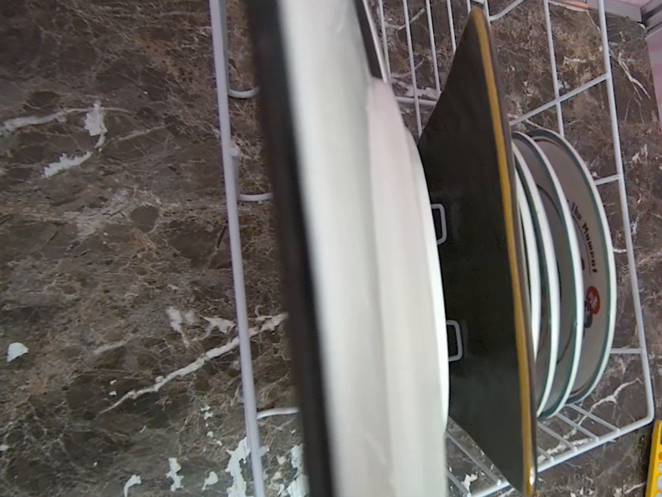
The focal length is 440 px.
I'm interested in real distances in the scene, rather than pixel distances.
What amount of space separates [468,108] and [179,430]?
10.52 inches

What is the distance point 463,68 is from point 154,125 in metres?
0.226

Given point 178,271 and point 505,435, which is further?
point 178,271

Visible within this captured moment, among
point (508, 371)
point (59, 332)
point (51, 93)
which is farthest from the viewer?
point (51, 93)

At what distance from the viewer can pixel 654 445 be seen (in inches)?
18.43

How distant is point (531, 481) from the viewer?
15.9cm

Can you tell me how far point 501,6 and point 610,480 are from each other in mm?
526

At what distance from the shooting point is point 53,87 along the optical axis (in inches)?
12.80

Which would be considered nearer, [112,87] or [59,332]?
[59,332]

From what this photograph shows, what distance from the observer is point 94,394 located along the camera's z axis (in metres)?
0.303

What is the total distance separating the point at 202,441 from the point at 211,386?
35 millimetres

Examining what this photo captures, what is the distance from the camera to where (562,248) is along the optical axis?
8.87 inches

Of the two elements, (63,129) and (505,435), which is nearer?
(505,435)

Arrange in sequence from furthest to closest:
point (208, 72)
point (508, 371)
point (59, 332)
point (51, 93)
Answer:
1. point (208, 72)
2. point (51, 93)
3. point (59, 332)
4. point (508, 371)

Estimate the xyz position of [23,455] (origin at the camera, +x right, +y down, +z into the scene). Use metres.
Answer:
(-0.175, 0.115, 0.287)

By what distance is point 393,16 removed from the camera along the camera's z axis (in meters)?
0.431

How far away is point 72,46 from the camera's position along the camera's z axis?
1.092 feet

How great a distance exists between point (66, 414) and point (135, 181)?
145 mm

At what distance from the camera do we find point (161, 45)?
1.156 ft

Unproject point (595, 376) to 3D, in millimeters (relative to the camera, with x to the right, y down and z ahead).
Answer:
(169, 76, 251)

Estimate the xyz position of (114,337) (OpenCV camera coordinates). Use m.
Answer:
(-0.136, 0.055, 0.312)

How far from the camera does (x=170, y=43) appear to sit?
1.162ft

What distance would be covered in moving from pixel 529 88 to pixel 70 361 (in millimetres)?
488
